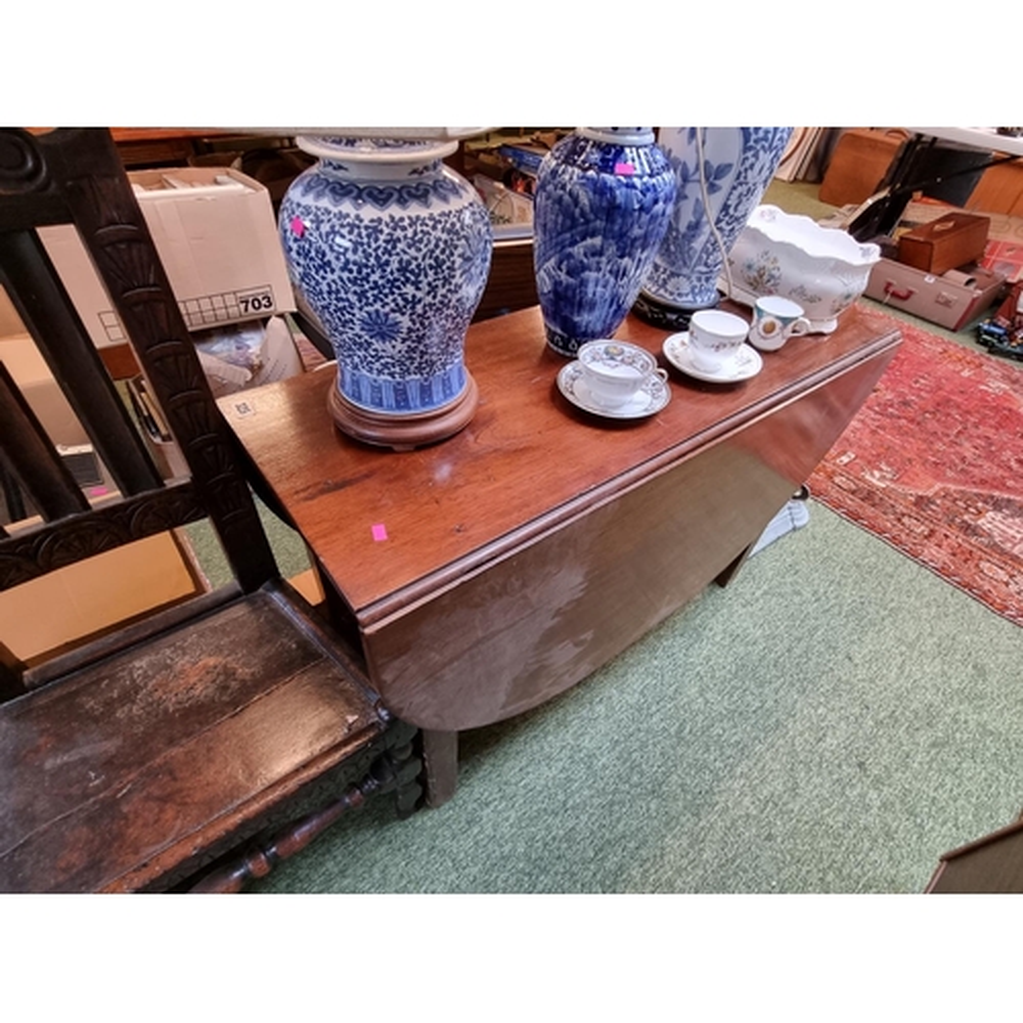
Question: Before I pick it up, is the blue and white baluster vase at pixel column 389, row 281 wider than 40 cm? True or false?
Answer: false

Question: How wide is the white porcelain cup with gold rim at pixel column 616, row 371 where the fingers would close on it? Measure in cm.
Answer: 8.7 cm

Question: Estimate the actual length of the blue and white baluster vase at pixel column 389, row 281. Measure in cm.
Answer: 31.2 cm

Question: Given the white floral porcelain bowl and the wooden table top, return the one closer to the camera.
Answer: the wooden table top

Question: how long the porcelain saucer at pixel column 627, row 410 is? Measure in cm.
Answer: 14.8 cm

